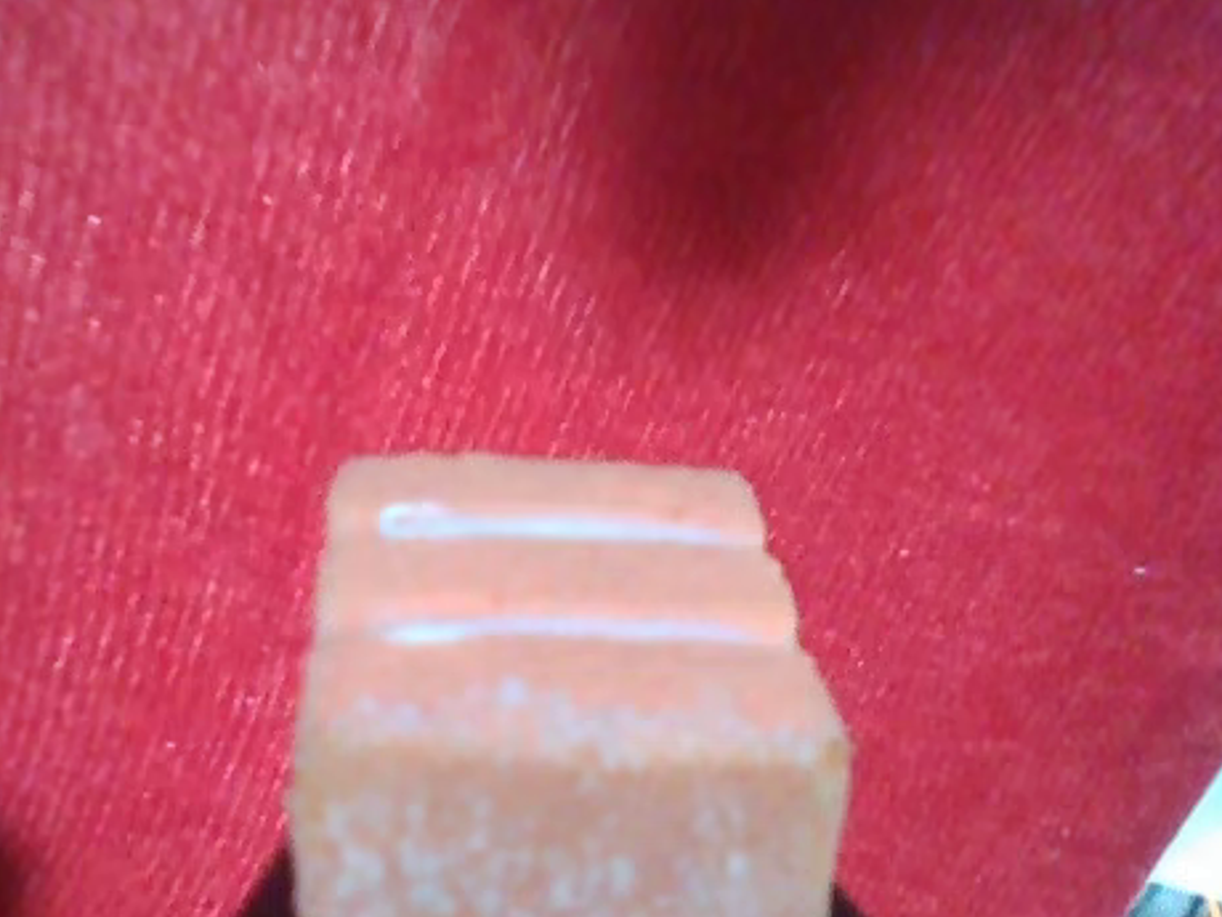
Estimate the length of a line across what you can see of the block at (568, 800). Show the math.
Physical size ≈ 2.7 cm
Edge pixels: (288, 800), (846, 800)
Size in pixels = 846 - 288 = 558 px
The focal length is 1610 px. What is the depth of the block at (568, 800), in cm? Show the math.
Distance = focal length · physical size / size in pixels = 1610 · 2.7 / 558 = 7.8 cm
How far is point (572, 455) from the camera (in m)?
0.211
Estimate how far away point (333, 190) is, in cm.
18.9
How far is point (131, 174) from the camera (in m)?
0.185
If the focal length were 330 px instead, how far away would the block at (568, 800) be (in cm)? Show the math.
Distance = focal length · physical size / size in pixels = 330 · 2.7 / 558 = 1.6 cm
